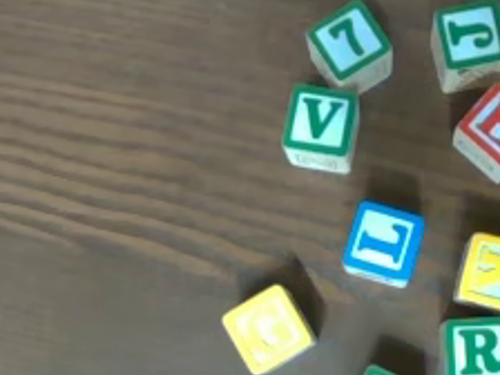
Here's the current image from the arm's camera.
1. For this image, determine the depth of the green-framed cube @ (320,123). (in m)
0.326 meters
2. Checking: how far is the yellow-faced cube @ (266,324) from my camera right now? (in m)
0.318 meters
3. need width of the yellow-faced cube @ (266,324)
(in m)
0.031 meters
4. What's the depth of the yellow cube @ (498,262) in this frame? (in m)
0.317 meters
